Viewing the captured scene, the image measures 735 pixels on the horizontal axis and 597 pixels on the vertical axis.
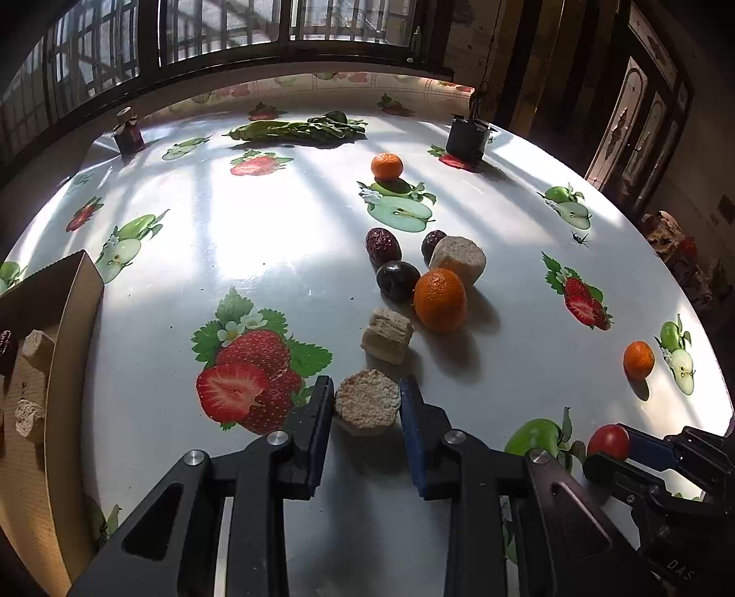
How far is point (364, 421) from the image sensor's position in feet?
0.354

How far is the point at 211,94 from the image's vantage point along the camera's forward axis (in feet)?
1.272

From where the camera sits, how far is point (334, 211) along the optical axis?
22.2 centimetres

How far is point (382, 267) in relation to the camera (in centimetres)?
16.7

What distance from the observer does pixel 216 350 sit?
5.46 inches

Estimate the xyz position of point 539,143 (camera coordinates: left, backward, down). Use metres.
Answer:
(-0.808, -0.968, -0.779)

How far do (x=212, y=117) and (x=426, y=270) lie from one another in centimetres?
54.4

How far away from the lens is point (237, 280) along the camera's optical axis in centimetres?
16.9

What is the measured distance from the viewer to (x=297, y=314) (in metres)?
0.159

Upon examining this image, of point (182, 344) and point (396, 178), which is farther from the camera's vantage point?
point (396, 178)

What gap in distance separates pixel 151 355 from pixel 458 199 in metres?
0.295

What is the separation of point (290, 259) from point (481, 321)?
0.132 metres

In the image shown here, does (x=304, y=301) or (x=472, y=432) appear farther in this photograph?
(x=304, y=301)

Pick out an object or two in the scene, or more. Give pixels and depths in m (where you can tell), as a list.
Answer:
- black cup (466, 135): 0.318 m
- square beige cake (387, 335): 0.133 m
- small orange (639, 360)
- fruit-print table (275, 238): 0.197 m
- cardboard box (68, 321)
- round beige cake (366, 398): 0.114 m

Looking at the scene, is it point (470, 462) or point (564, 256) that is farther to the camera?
point (564, 256)

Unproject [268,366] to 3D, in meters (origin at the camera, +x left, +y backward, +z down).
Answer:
(0.051, -0.138, 0.029)

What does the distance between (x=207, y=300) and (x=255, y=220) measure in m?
0.084

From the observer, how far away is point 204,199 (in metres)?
0.226
